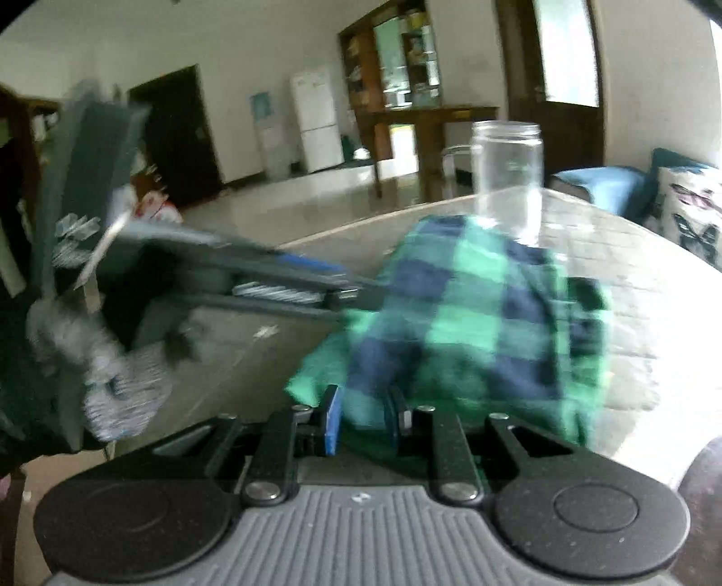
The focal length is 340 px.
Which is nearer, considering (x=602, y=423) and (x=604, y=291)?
(x=602, y=423)

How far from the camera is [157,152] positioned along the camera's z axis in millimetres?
3618

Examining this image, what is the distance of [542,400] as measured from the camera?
0.155 m

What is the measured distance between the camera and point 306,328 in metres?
0.294

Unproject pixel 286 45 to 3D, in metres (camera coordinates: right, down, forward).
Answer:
(-1.024, -3.748, 3.486)

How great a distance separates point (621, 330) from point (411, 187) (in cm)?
311.4

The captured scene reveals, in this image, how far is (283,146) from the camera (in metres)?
4.213

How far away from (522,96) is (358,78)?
283.5 centimetres

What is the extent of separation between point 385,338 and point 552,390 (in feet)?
0.343

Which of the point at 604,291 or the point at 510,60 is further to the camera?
the point at 510,60

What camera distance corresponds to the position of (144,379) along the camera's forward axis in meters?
0.147

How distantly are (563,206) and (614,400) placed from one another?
0.402 meters

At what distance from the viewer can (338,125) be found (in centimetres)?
427.2

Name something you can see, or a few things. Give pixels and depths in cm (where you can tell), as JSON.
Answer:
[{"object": "cloth", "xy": [478, 316], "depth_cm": 21.6}, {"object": "clear glass mug", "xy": [507, 180]}]

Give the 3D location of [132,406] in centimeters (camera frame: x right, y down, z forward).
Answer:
(-12.3, 5.0, 14.6)

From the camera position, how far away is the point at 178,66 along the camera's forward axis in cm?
316.0

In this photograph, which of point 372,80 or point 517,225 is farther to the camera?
point 372,80

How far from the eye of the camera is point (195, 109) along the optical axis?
3562mm
